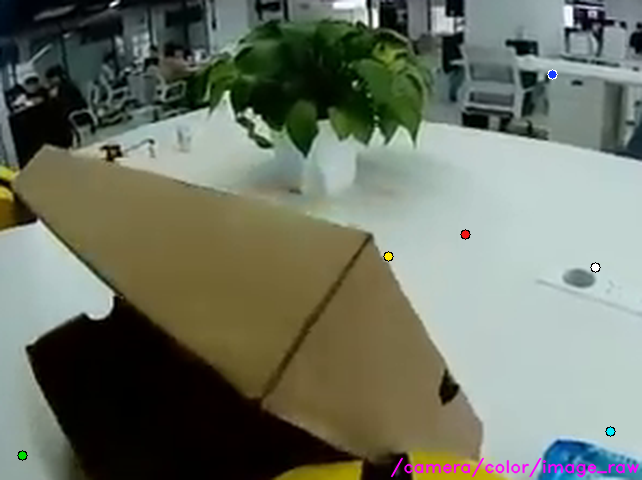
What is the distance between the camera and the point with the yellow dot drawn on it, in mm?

roughly 545 mm

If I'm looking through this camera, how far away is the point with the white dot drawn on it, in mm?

roughly 465 mm

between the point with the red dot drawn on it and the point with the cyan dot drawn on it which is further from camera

the point with the red dot drawn on it

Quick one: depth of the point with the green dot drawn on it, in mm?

roughly 301 mm

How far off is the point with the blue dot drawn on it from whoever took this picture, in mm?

roughly 2682 mm

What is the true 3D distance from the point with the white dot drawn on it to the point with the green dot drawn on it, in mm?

roughly 629 mm

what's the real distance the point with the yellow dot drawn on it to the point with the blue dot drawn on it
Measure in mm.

roughly 2846 mm

